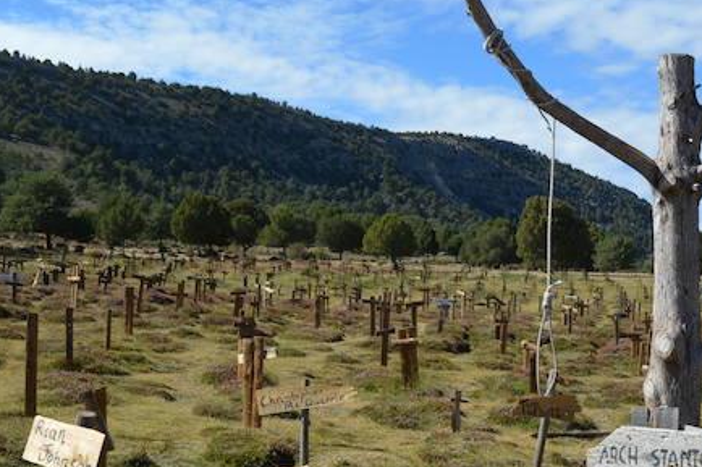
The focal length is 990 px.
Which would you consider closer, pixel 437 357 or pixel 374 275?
pixel 437 357

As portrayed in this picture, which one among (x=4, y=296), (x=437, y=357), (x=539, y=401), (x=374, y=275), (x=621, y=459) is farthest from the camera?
(x=374, y=275)

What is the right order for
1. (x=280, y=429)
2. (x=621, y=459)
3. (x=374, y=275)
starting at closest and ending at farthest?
(x=621, y=459) < (x=280, y=429) < (x=374, y=275)

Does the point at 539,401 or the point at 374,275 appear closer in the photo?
the point at 539,401

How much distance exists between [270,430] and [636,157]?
1322 cm

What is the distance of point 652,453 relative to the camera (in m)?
7.73

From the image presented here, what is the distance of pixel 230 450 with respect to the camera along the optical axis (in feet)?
55.8

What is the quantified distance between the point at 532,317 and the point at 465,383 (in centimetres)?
2347

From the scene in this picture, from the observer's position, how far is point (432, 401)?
77.0 feet

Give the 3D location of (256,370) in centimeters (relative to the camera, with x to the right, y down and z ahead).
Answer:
(-187, 275, 1976)

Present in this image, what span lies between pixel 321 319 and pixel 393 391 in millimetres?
18342

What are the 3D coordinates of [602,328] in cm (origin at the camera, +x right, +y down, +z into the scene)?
(1184, 450, 4569)

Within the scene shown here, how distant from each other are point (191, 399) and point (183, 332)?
13334mm

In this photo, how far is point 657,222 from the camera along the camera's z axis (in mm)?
8973

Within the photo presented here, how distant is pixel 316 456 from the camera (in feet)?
59.6

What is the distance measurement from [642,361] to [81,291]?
1071 inches

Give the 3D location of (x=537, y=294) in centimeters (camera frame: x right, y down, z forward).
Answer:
(1294, 427, 6753)

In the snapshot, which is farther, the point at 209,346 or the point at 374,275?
the point at 374,275

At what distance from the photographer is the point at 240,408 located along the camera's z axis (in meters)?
22.6

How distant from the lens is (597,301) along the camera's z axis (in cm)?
5796

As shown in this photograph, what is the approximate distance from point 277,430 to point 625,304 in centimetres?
3955

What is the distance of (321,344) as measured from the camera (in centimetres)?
3649

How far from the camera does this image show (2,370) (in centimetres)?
2593
